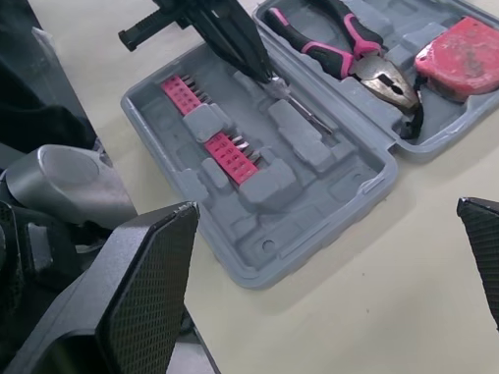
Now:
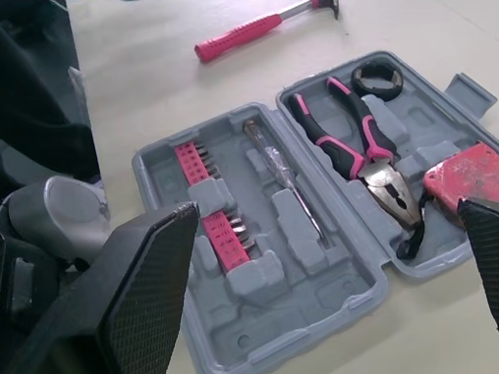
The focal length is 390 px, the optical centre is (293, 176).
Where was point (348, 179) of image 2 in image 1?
[340, 78]
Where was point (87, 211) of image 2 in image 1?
[87, 174]
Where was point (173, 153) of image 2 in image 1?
[160, 90]
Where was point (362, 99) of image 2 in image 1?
out of view
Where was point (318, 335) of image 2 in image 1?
[339, 221]
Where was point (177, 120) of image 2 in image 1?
[156, 60]
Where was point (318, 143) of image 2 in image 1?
[304, 51]
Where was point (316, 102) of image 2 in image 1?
[295, 14]
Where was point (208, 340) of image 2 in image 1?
[235, 249]
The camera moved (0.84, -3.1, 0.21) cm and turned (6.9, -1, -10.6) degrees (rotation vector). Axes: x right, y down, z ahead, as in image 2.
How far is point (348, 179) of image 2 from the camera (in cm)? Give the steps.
Match in image 1: (340, 78)
Lens distortion: small
Corrected for the turn = (340, 78) rotated by (-6.9, 1, 10.6) degrees = (358, 137)
Disparity in y = 137 − 179 = -42 px
Pixels from centre = 137 − 176 = -39 px
Depth = (focal length × move down − pixels from centre × move ahead) / disparity = (390 × (-3.1) − (-39) × 0.21) / (-42) = (-1209 − (-8.19)) / (-42) = -1200.81 / (-42) = 28.6 cm
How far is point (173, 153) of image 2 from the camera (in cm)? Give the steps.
Match in image 1: (160, 90)
Lens distortion: small
Corrected for the turn = (160, 90) rotated by (-6.9, 1, 10.6) degrees = (184, 117)
Disparity in y = 117 − 153 = -36 px
Pixels from centre = 117 − 176 = -59 px
Depth = (focal length × move down − pixels from centre × move ahead) / disparity = (390 × (-3.1) − (-59) × 0.21) / (-36) = (-1209 − (-12.39)) / (-36) = -1196.61 / (-36) = 33.2 cm
